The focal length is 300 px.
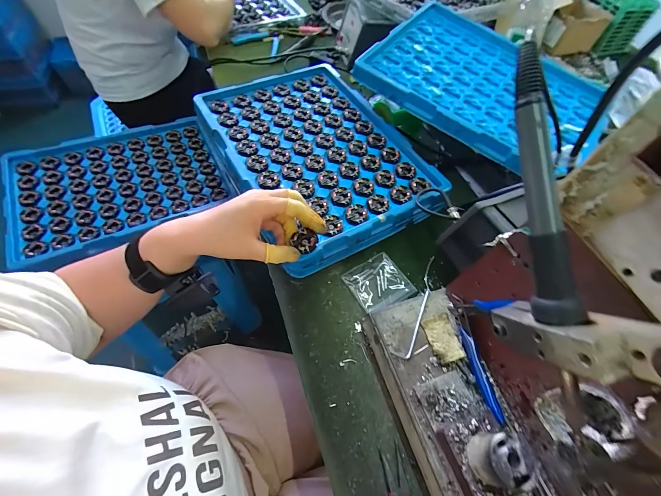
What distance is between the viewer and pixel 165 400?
0.848 feet

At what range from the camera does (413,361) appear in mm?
311

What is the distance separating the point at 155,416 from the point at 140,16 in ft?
2.511

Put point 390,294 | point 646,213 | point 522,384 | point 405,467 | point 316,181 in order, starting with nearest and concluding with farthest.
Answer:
point 646,213
point 522,384
point 405,467
point 390,294
point 316,181

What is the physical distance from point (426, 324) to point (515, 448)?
5.15 inches

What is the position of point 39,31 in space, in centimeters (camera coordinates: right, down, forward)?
(-157.1, -117.1, 161.7)

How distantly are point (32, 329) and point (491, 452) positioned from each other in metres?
0.353

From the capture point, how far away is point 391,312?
0.339m

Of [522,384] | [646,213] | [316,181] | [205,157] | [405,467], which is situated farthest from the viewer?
[205,157]

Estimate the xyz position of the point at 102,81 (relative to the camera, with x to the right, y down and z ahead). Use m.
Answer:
(-0.583, -0.425, 0.764)

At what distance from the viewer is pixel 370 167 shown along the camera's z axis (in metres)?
0.464

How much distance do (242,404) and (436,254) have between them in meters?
0.369

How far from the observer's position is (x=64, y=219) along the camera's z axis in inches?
20.86

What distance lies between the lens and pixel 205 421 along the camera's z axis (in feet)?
0.912

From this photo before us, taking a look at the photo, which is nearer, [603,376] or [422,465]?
[603,376]

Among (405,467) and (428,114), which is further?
(428,114)

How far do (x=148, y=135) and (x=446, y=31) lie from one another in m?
0.640

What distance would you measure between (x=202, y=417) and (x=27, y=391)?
133mm

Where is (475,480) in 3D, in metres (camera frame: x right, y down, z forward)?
(0.116, 0.185, 0.239)

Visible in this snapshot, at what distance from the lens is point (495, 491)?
234 millimetres

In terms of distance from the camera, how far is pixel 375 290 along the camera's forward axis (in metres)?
0.404

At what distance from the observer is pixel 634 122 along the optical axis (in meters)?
0.169

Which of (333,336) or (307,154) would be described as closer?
(333,336)
